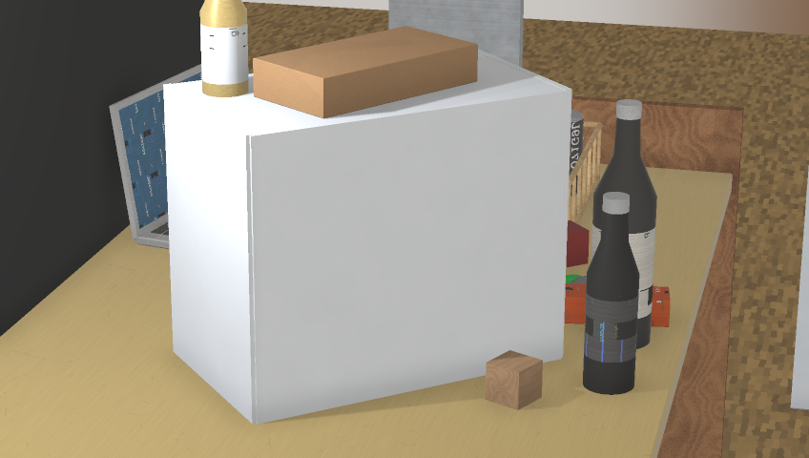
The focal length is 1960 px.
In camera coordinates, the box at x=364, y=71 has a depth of 215 centimetres.
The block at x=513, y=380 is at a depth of 221 centimetres.
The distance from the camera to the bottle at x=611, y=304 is 222 centimetres.
